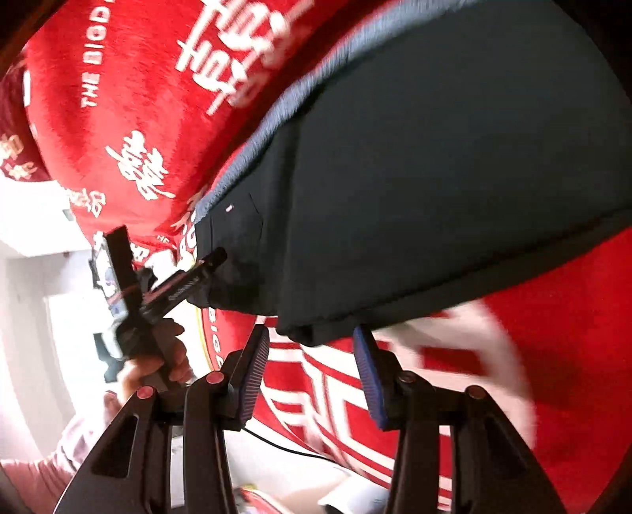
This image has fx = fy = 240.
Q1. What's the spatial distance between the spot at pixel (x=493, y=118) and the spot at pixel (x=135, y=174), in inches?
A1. 21.8

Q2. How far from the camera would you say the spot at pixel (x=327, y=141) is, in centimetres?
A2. 15.2

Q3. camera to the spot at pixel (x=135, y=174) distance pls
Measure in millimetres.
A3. 379

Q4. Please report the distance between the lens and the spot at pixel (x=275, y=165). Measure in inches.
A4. 7.8

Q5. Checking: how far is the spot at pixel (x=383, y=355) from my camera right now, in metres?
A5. 0.089

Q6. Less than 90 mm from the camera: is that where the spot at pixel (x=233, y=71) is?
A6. No

